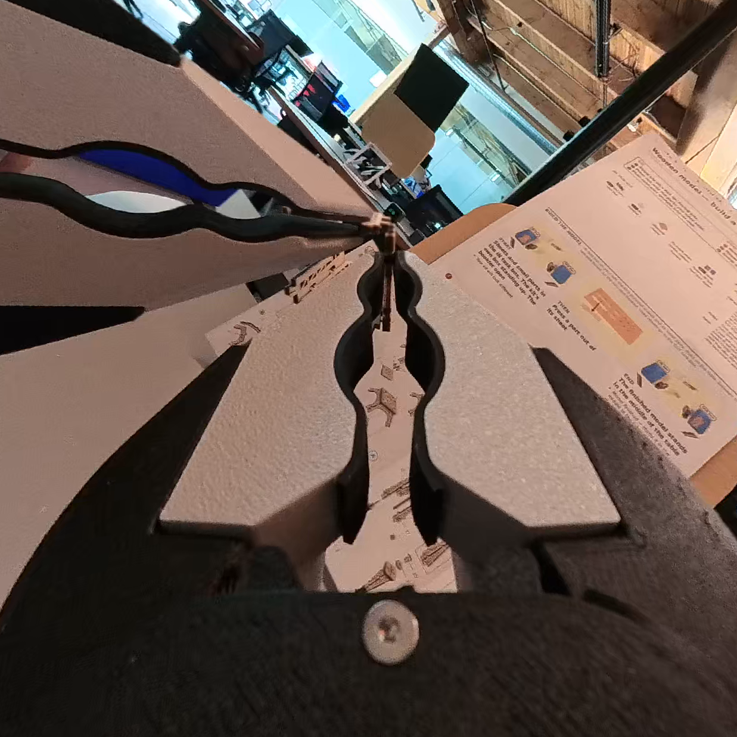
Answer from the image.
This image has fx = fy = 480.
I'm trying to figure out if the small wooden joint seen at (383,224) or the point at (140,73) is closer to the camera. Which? The point at (140,73)
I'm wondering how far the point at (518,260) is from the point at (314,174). Around 15.2 inches
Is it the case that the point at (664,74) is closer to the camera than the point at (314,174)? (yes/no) No
